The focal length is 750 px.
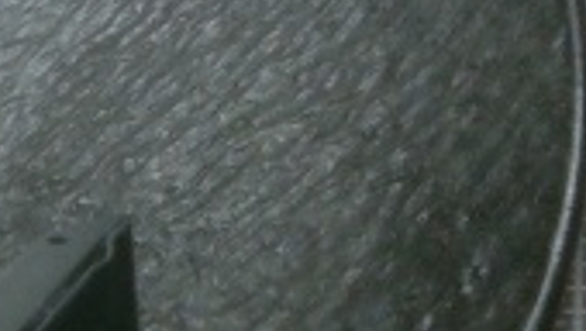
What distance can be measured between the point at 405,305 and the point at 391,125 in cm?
3.4

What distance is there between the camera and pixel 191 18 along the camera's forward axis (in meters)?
0.183

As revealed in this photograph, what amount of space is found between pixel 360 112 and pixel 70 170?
83 millimetres

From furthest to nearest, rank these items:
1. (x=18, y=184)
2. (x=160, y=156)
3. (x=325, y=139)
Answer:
1. (x=18, y=184)
2. (x=160, y=156)
3. (x=325, y=139)

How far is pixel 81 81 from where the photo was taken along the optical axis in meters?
0.198

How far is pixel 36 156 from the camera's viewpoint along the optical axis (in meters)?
0.197

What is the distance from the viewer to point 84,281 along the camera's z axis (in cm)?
8.5

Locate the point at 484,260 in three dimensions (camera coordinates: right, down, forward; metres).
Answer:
(0.029, 0.014, 0.113)

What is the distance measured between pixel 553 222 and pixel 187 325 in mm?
80

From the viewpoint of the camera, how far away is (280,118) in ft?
0.514

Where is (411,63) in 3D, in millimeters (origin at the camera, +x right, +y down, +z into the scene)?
(22, -19, 138)

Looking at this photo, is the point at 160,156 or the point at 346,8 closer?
the point at 346,8

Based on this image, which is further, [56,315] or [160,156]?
[160,156]

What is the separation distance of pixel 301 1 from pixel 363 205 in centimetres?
5.1

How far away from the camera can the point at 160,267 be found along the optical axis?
0.163m

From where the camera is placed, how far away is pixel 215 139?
0.547 feet

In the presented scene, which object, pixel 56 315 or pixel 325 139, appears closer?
pixel 56 315

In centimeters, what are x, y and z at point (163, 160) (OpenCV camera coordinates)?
(-2.9, -0.1, 17.4)

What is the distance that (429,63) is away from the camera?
0.135 m

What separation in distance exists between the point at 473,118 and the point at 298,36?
0.051 m

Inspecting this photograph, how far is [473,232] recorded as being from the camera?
0.381 feet

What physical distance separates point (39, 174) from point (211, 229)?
0.199 feet

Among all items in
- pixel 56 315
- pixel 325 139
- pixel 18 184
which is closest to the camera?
pixel 56 315
